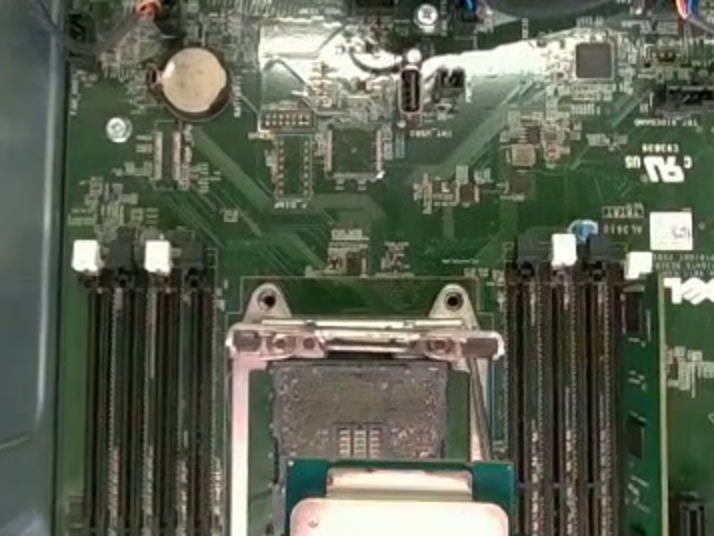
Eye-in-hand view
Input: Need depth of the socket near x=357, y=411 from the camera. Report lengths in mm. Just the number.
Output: 235
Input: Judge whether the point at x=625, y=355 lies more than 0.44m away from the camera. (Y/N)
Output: N
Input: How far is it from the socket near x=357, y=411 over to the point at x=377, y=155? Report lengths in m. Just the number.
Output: 0.077
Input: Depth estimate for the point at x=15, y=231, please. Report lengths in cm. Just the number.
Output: 21.3
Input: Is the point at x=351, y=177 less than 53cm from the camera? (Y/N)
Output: Y
